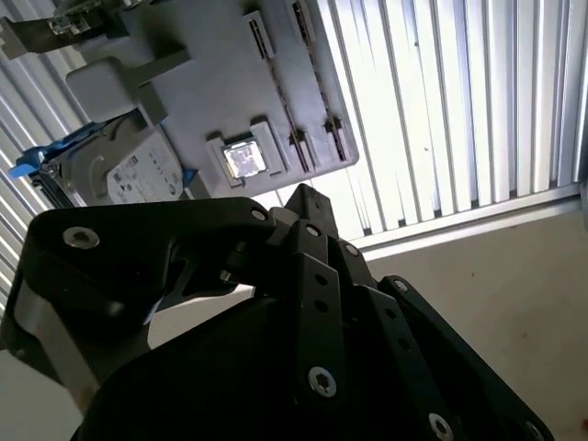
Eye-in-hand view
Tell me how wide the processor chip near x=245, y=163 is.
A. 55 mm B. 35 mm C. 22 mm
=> B. 35 mm
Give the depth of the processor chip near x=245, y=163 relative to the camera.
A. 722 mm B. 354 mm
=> B. 354 mm
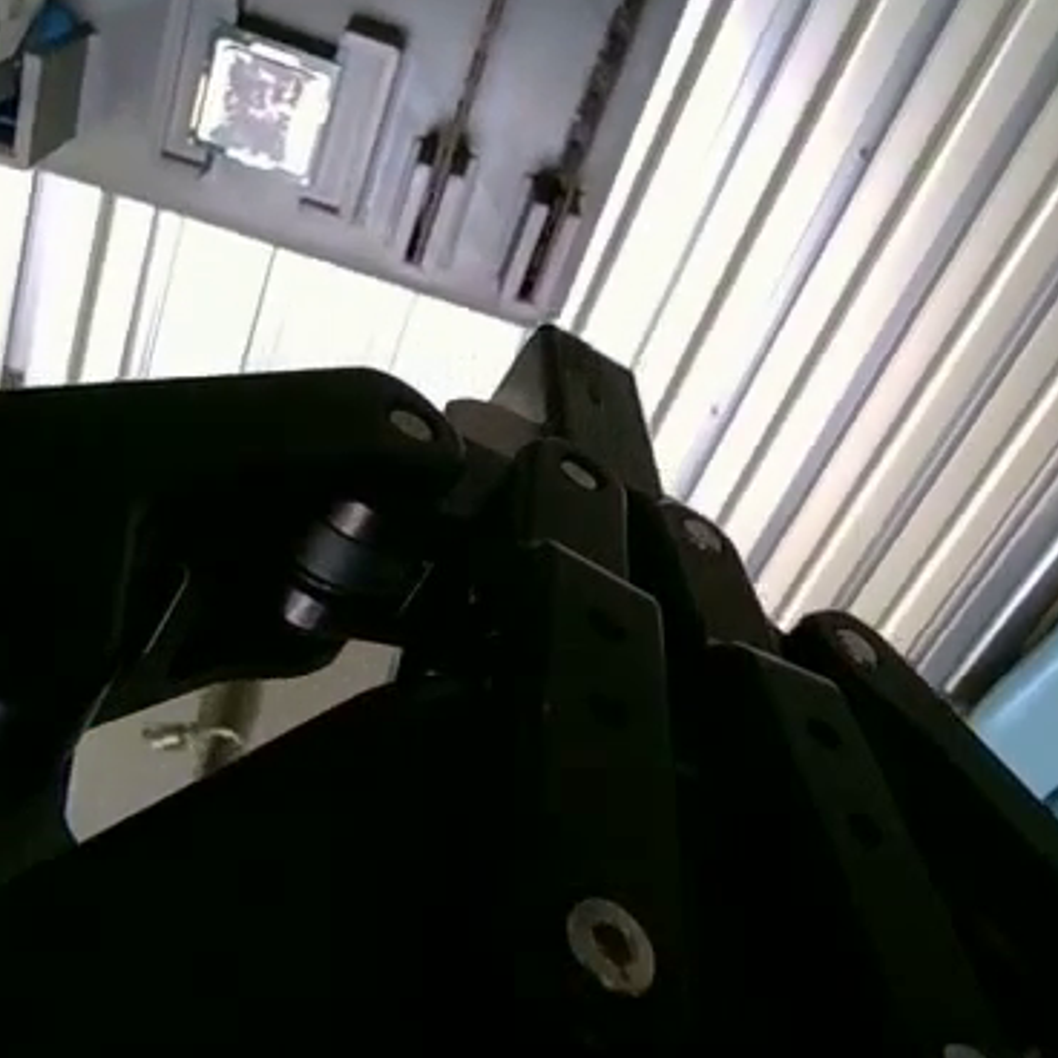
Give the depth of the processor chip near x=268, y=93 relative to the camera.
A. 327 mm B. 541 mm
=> A. 327 mm
